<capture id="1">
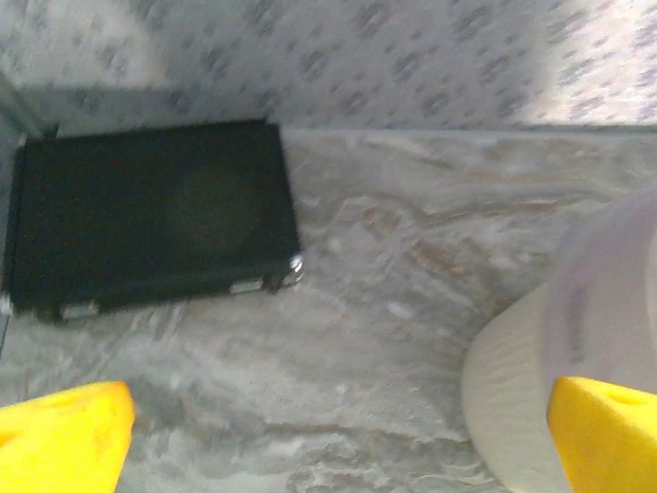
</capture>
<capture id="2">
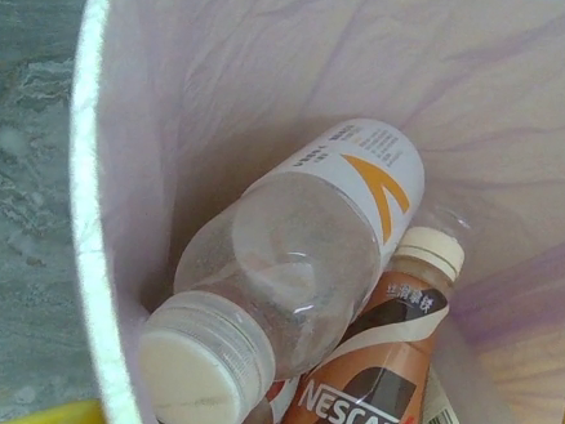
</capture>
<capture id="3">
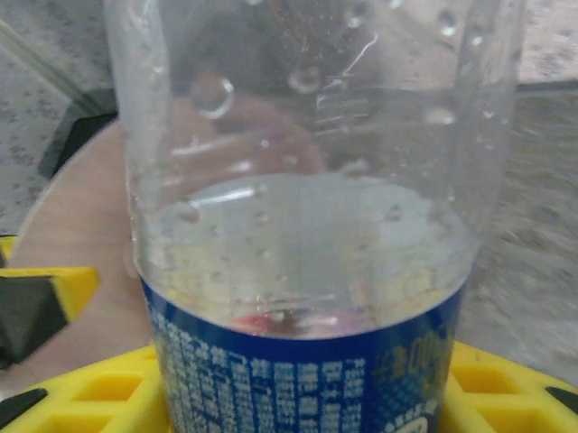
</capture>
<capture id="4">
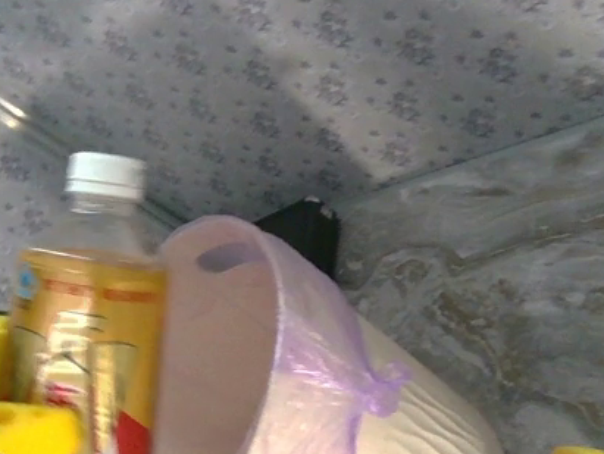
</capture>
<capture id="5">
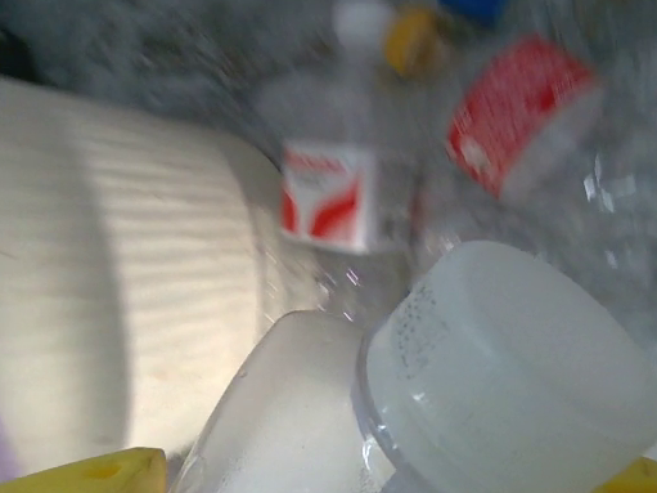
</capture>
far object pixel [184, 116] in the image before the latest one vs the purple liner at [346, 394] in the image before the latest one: Pixel [184, 116] in the image before the latest one
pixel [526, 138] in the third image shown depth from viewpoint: 485 millimeters
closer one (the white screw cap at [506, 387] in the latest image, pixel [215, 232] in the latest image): The white screw cap at [506, 387] in the latest image
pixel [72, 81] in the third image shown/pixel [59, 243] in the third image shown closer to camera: Pixel [59, 243] in the third image shown
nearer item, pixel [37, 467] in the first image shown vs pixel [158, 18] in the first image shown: Pixel [37, 467] in the first image shown
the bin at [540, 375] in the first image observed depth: 290 millimeters
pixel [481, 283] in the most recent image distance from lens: 66 millimeters
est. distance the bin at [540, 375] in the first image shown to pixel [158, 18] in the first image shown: 487 millimeters
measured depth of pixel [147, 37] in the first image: 453 millimeters
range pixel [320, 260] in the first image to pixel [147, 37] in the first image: 316 millimeters
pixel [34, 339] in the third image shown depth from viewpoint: 224 millimeters
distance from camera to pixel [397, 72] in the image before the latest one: 641 millimeters
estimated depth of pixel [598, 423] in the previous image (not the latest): 452 millimeters
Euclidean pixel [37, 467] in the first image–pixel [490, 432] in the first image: 407 millimeters
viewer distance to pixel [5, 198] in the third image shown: 680 millimeters
